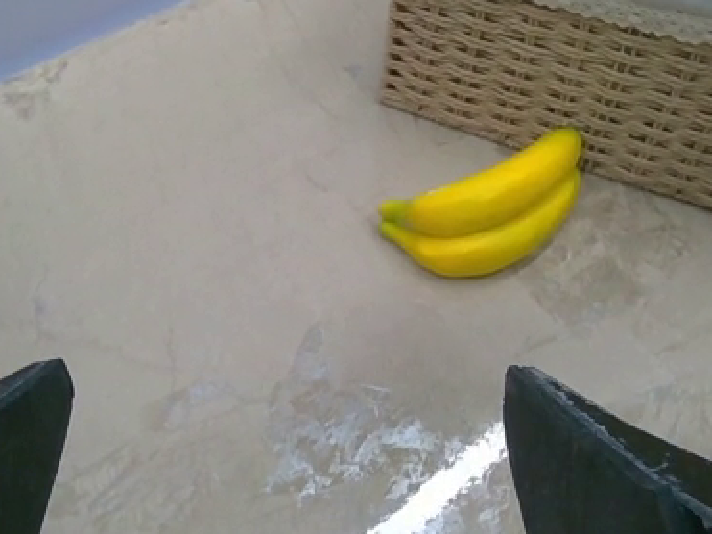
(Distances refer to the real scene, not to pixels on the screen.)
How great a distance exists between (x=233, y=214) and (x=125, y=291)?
99mm

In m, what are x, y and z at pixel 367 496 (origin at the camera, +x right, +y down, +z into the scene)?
(0.006, 0.135, 0.443)

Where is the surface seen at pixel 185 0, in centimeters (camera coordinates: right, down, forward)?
(-16.5, -25.6, 71.0)

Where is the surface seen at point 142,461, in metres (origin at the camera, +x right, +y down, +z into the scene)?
(-0.129, 0.117, 0.446)

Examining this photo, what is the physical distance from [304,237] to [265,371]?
11.3 cm

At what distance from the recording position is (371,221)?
564mm

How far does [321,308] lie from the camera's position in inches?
20.35

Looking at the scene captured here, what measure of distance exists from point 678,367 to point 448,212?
0.606 ft

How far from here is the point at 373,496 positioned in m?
0.443

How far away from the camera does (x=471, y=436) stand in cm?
46.9

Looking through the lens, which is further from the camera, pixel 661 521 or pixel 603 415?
pixel 603 415

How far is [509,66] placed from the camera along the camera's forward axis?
55.7cm

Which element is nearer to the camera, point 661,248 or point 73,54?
point 661,248

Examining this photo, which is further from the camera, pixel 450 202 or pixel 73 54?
pixel 73 54

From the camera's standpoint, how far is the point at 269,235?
1.807 ft

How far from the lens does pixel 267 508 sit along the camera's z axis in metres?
0.435

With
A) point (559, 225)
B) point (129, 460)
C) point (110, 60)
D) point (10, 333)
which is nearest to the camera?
point (129, 460)

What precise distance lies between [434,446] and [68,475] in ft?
0.726

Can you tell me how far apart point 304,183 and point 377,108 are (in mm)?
105

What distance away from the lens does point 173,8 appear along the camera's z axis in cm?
70.3

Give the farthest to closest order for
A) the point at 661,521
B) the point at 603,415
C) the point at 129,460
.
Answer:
the point at 129,460 → the point at 603,415 → the point at 661,521

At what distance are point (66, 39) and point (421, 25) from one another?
328 millimetres

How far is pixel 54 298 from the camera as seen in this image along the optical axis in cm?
50.8
